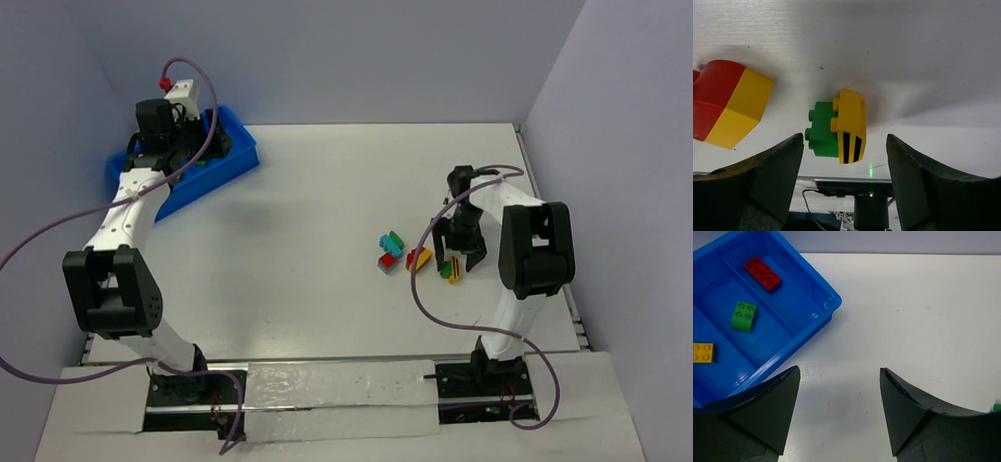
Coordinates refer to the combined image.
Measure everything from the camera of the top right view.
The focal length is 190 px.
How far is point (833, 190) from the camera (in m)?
0.371
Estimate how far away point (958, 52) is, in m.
0.095
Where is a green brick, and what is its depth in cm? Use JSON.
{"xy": [822, 130], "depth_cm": 12.7}
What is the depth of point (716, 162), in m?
0.280
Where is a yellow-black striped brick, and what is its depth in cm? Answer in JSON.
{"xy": [851, 126], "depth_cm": 11.7}
